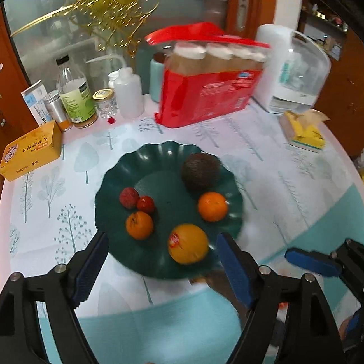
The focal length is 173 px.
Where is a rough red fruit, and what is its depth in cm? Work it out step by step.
Pixel: (128, 197)
Endpoints: (121, 191), (136, 205)
Apparent size = sqrt((136 - 121)^2 + (205 - 191)^2) = 21 px
Physical size ≈ 3.3 cm
Depth = focal length * physical size / apparent size = 173 * 3.3 / 21 = 27.2 cm
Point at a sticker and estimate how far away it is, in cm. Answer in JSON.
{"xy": [174, 240], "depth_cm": 21.4}
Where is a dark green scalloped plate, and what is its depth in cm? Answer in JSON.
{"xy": [116, 179], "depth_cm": 29.6}
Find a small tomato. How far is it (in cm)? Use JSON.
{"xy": [146, 204], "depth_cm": 26.0}
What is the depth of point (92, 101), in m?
0.366
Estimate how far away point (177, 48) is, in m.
0.214
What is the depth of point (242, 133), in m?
0.374
